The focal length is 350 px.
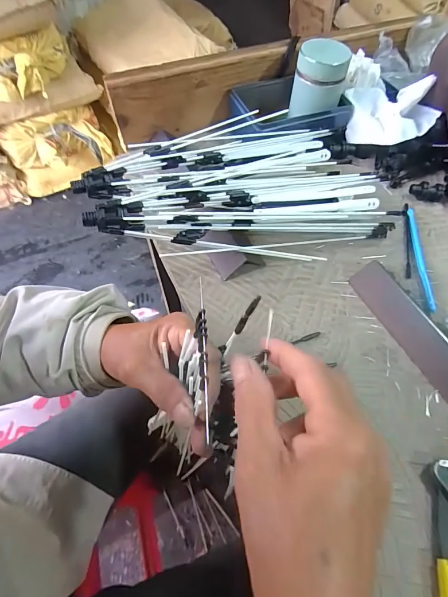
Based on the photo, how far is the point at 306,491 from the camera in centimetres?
14.4

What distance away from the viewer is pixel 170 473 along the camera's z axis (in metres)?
0.993

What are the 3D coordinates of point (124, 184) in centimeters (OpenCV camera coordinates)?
(-9.4, -11.0, 33.0)

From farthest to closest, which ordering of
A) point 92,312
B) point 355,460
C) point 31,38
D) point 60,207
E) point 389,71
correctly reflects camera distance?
point 60,207, point 31,38, point 389,71, point 92,312, point 355,460

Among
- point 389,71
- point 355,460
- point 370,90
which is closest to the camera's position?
point 355,460

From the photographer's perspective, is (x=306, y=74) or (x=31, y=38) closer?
(x=306, y=74)

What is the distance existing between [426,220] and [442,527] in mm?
321

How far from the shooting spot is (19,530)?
15.45 inches

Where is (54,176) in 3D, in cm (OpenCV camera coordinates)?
(-73.2, -53.6, 151.0)

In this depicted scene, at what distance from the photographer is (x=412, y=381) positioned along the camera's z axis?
1.054ft

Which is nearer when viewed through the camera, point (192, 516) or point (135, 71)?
point (135, 71)

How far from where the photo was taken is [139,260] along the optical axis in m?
1.405

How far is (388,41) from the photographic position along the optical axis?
0.485 meters

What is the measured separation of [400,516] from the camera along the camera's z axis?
0.894 feet

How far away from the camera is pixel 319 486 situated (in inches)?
5.62

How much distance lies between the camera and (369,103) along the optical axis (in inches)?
18.18

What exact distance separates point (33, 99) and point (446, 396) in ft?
5.318

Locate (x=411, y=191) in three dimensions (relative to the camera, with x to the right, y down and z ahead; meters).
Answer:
(0.243, -0.140, 0.438)

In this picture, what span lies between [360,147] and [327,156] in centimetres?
8.4

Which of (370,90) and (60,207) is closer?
(370,90)

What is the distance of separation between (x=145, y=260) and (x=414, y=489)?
4.095 feet

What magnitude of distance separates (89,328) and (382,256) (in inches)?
12.41
